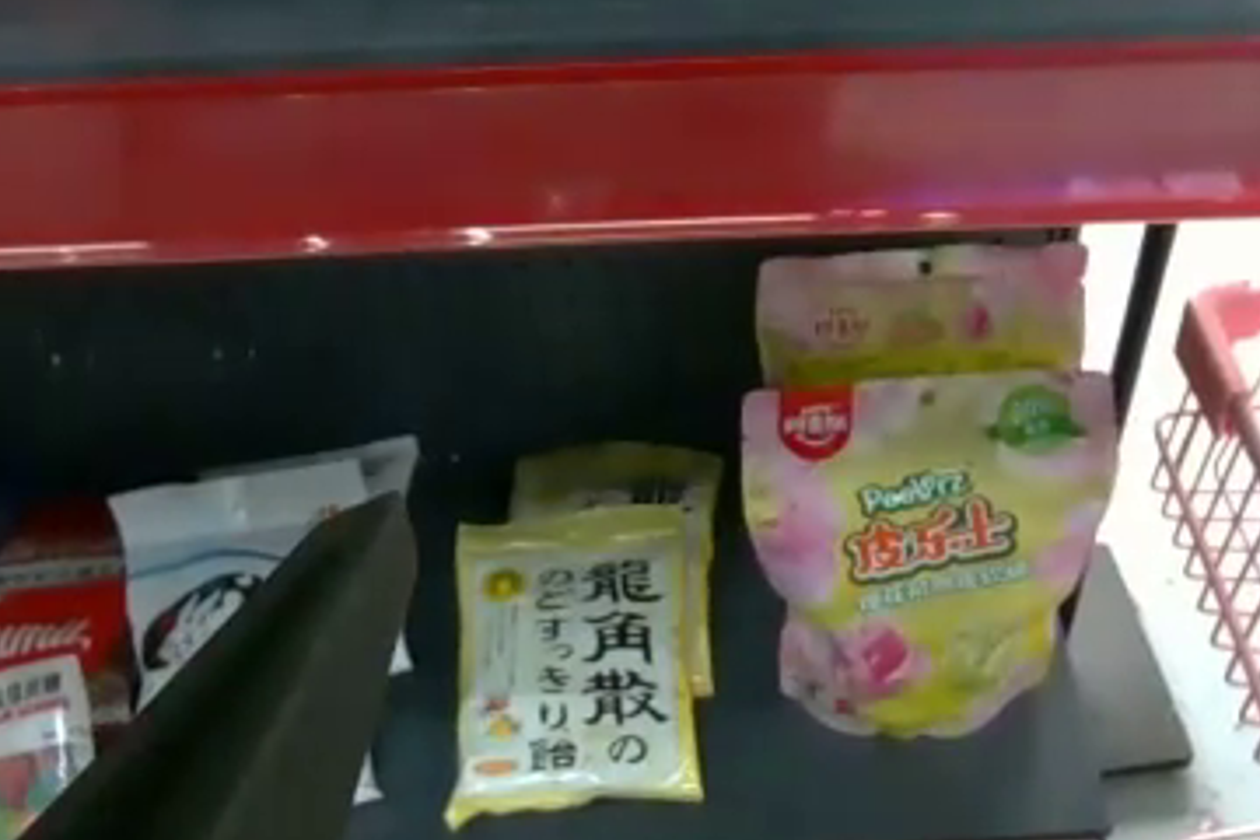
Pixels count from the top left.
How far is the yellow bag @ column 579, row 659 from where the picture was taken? 62.4 cm.
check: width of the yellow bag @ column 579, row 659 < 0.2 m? Yes.
